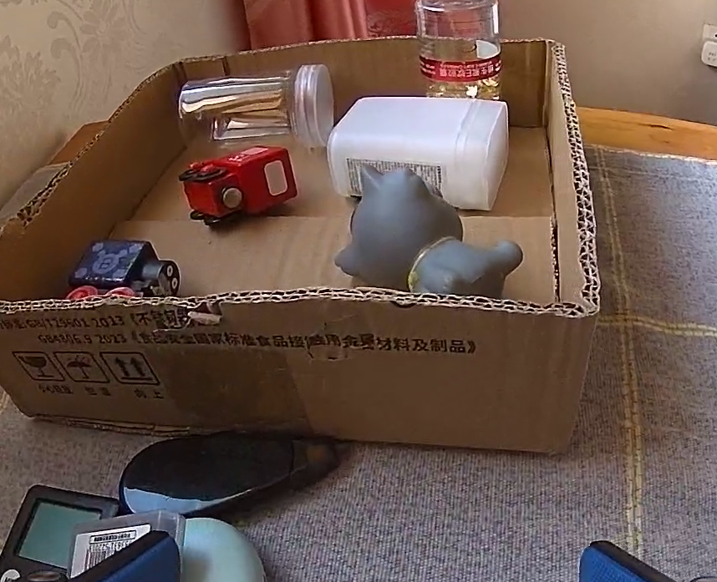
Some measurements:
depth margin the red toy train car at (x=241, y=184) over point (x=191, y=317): 119 millimeters
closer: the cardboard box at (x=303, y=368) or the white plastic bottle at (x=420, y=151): the cardboard box
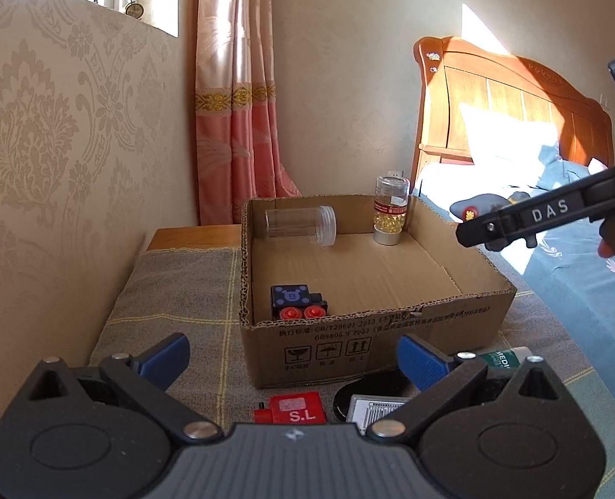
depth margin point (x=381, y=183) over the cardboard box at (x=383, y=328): 176 millimeters
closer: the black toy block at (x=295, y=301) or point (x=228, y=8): the black toy block at (x=295, y=301)
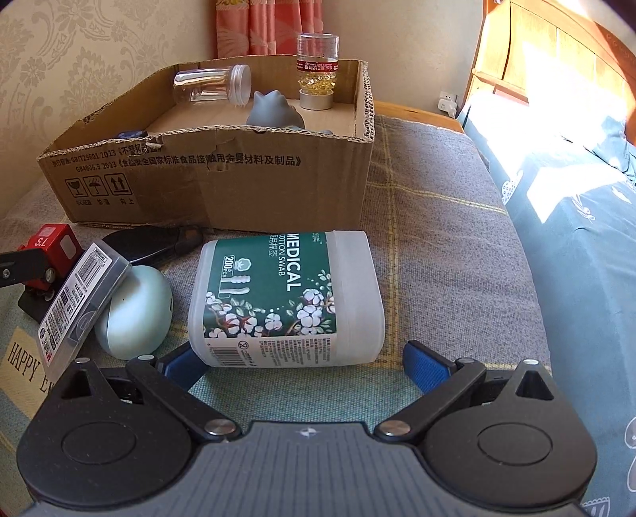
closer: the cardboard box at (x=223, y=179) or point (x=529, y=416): point (x=529, y=416)
